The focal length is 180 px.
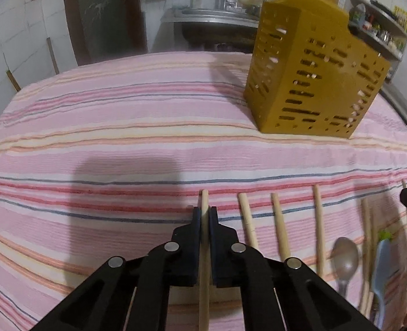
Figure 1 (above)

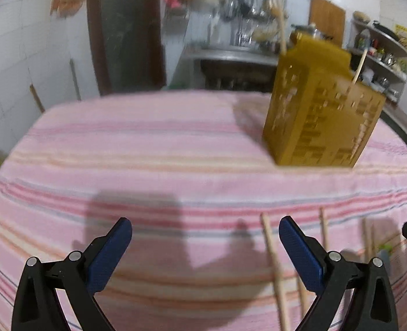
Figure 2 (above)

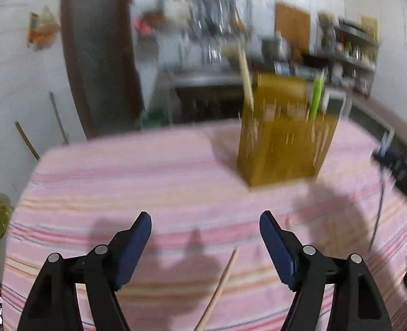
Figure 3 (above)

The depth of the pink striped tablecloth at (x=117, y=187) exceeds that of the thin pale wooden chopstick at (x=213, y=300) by 0.127 m.
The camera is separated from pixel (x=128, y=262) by 0.073 m.
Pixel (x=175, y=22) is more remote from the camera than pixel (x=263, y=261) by 0.753 m.
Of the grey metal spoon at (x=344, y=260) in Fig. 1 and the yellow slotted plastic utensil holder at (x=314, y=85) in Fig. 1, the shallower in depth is the grey metal spoon.
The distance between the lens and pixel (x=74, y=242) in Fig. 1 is 0.100 m.
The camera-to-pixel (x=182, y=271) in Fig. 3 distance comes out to 0.186 m.
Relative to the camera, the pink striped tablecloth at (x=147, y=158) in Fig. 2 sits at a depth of 0.208 m.
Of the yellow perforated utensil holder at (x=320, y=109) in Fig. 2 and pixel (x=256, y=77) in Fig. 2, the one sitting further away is pixel (x=256, y=77) in Fig. 2.
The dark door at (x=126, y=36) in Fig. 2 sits 1.065 m from the camera.
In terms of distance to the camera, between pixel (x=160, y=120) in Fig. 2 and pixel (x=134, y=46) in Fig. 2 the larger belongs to pixel (x=134, y=46) in Fig. 2.
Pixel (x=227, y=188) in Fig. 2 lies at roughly 0.182 m from the camera.
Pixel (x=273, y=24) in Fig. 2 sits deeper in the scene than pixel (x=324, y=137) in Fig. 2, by 0.820 m.
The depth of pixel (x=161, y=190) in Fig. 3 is 0.283 m.
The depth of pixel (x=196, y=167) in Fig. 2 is 0.201 m.
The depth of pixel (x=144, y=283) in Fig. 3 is 0.170 m.
